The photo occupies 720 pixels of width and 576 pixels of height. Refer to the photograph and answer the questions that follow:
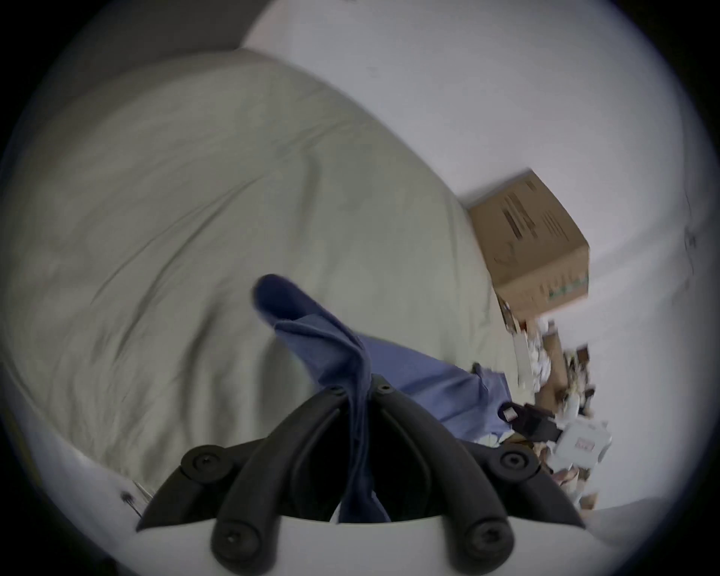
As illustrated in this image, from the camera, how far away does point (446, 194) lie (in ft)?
2.980

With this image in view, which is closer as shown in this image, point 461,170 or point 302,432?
point 302,432

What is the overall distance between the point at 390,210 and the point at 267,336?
365 mm

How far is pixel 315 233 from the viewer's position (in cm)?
27.4

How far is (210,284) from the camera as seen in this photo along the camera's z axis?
0.165 m

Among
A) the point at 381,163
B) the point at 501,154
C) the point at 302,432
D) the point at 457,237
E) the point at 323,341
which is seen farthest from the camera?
the point at 501,154

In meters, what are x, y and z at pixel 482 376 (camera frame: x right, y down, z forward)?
(0.274, 0.196, 0.402)

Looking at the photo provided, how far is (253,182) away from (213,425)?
0.276 metres

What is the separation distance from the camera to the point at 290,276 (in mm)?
226

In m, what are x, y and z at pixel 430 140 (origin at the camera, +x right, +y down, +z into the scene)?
(0.340, -0.721, 0.834)

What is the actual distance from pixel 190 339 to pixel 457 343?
1.470ft

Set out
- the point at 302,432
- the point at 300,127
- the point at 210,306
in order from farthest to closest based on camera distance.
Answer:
the point at 300,127
the point at 210,306
the point at 302,432

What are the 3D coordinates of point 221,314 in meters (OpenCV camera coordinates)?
(-0.124, 0.023, 0.165)

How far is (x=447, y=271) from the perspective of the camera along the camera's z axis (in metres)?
0.515

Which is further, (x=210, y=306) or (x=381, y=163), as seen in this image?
(x=381, y=163)

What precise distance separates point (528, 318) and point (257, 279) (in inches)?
54.75

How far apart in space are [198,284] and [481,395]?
1.620 feet

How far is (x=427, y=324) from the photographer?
1.187 ft

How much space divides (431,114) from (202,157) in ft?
3.193

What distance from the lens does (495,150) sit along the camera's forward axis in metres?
0.800

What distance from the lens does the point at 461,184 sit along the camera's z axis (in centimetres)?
101.6

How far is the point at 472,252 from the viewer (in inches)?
30.40
